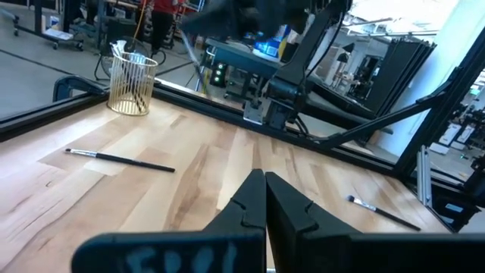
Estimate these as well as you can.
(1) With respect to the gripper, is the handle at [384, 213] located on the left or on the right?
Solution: right
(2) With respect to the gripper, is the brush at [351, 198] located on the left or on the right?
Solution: right
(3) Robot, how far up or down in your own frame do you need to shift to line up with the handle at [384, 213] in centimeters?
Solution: down by 22.4
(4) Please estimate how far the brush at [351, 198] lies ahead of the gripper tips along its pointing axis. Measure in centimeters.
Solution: 29.6
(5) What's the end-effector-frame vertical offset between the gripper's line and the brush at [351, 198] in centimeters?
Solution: down by 20.5
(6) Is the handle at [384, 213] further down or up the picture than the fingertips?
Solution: down
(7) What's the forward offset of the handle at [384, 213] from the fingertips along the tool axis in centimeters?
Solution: 27.6
